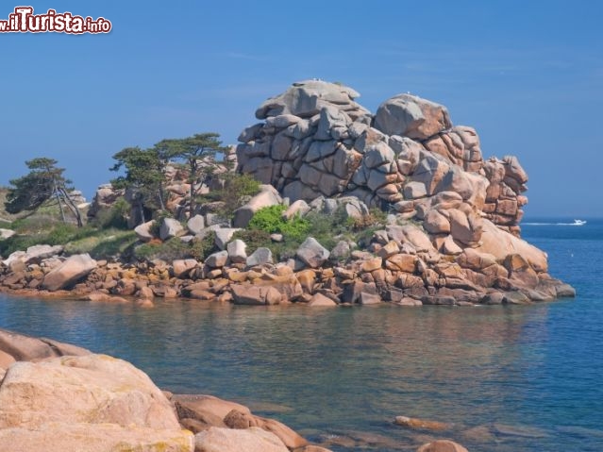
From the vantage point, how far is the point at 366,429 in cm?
1811

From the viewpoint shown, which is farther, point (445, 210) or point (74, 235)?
point (74, 235)

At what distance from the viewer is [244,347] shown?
2846 centimetres

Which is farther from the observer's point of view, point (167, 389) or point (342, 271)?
point (342, 271)

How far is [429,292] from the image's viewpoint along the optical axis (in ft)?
136

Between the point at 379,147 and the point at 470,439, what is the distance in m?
32.5

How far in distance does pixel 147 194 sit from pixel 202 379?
3325 cm

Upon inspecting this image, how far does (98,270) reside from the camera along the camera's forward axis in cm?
4756

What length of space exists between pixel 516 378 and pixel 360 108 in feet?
119

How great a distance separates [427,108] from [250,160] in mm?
14216

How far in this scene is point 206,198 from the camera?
52.6m

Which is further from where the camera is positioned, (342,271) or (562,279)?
(562,279)

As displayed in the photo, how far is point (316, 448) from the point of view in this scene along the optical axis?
1514cm

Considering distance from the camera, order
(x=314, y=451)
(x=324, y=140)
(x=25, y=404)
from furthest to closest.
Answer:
(x=324, y=140), (x=314, y=451), (x=25, y=404)

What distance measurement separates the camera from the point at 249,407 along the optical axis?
19955 millimetres

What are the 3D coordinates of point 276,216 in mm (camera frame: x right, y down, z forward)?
(-1735, -645, 49147)

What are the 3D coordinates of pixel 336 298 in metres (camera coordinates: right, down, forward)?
(1.97, 4.10, 40.64)

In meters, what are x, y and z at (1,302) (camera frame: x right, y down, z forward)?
(-17.02, 4.34, 41.10)

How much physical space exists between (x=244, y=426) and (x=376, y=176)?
112ft

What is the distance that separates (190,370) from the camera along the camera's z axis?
2454cm

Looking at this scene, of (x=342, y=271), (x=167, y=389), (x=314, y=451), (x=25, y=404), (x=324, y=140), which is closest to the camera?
(x=25, y=404)

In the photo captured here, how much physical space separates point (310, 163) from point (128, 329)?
914 inches

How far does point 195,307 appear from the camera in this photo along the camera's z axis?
129 ft
